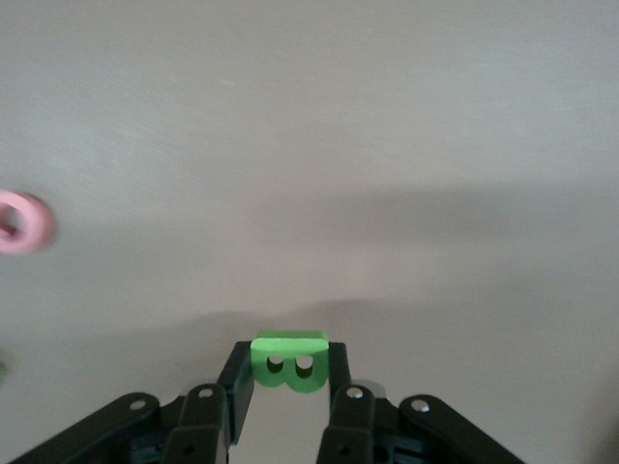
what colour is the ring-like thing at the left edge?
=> pink
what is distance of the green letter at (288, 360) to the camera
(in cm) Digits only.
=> 15.1
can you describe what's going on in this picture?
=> a black gripper reaches in from the bottom of the view with a piece shaped like a letter b between its fingers. below it is a plain pale surface with soft shadows. a rounded piece with a hole in it is partly in view at the left edge, and it's a bit blurry.
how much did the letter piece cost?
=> can't tell from the photo
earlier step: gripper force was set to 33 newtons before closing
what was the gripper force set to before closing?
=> 33 newtons
